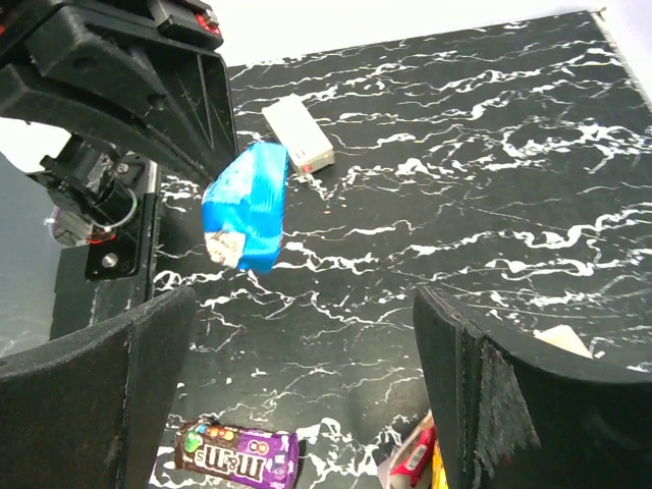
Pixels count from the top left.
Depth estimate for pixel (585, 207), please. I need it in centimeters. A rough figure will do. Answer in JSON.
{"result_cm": 50}
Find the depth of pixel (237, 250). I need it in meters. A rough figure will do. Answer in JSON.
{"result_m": 0.17}
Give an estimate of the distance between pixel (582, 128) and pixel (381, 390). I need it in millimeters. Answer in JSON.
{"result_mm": 452}
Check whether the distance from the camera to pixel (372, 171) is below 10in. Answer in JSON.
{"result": false}
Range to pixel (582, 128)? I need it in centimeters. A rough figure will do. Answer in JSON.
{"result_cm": 55}
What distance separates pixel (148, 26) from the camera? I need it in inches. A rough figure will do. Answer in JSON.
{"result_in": 6}
